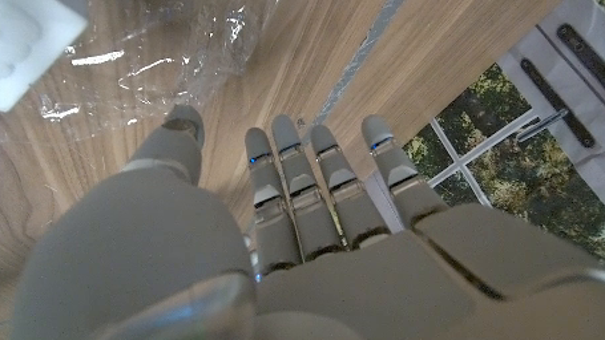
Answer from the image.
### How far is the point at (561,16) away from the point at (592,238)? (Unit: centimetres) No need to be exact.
Approximately 24cm.

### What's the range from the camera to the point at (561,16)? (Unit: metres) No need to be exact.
I'd say 0.37m.

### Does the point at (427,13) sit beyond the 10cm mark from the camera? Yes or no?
yes

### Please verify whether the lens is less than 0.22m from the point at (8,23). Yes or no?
yes

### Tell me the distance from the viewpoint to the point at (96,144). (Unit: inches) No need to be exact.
Roughly 9in from the viewpoint.

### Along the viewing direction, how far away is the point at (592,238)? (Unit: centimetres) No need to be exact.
I'd say 37cm.

